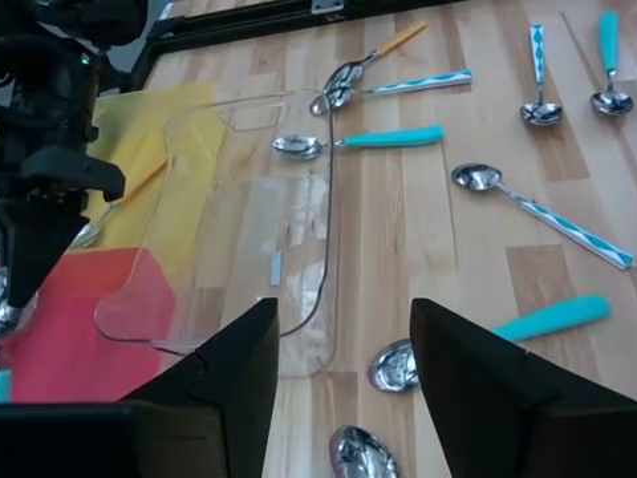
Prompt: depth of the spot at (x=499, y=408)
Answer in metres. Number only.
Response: 0.067

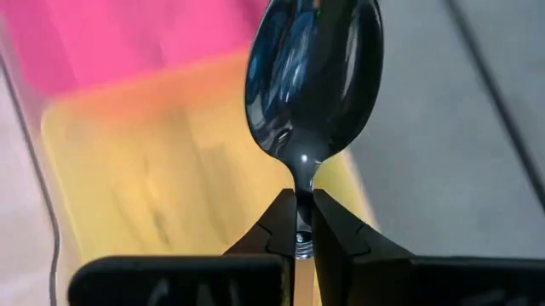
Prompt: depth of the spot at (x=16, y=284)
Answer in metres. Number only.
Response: 0.217

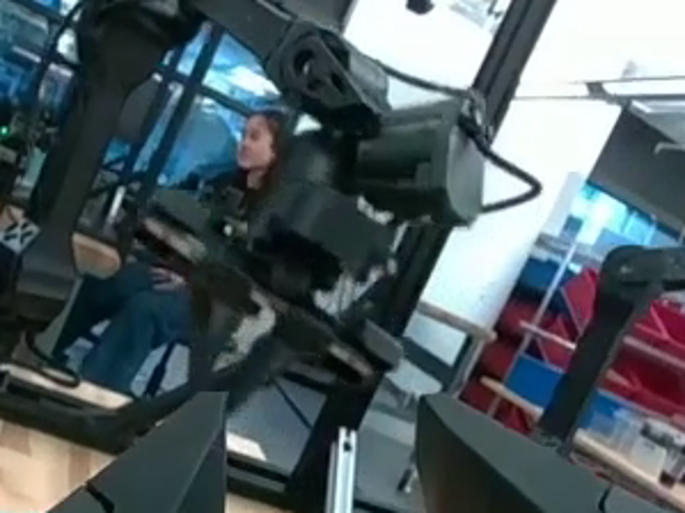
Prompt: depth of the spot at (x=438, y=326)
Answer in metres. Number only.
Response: 4.646

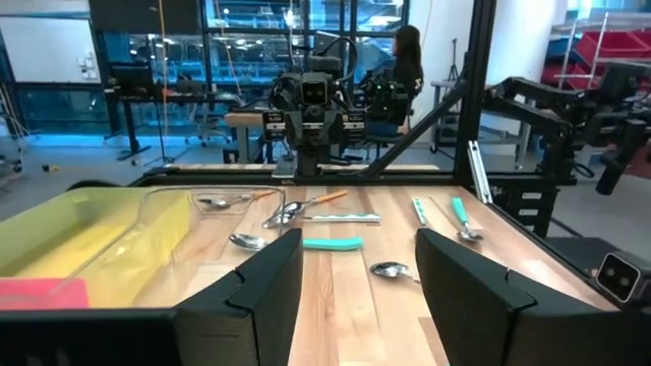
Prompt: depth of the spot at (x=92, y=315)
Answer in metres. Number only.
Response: 0.035

